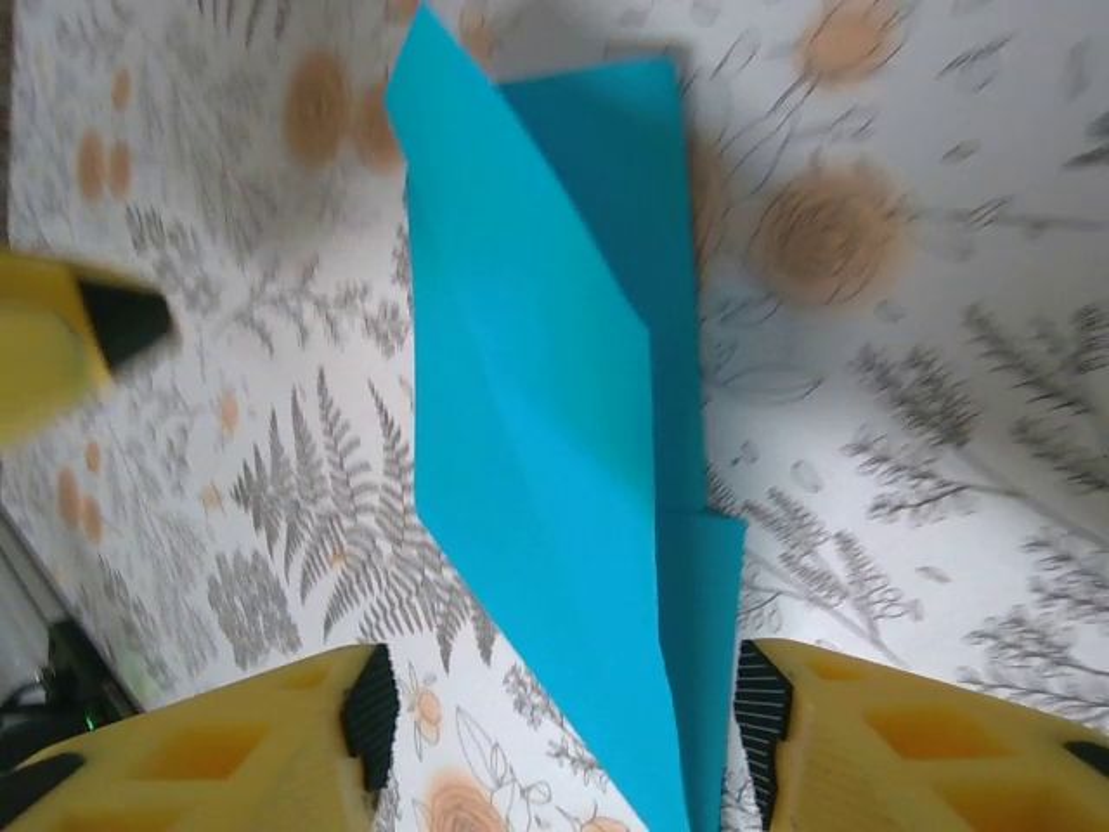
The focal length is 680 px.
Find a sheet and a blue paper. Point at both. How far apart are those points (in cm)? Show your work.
Sheet: pixel (898, 156), depth: about 12.7 cm
Blue paper: pixel (560, 446), depth: about 14.4 cm
Difference across the image: about 8.5 cm
Depth difference = 14.4 - 12.7 = 1.7 cm
Straight-line distance = sqrt(difference across the image^2 + depth difference^2) = sqrt(8.5^2 + 1.7^2) = 8.7 cm
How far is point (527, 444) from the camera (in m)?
0.151
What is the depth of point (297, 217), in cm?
25.0
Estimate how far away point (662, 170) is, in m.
0.153
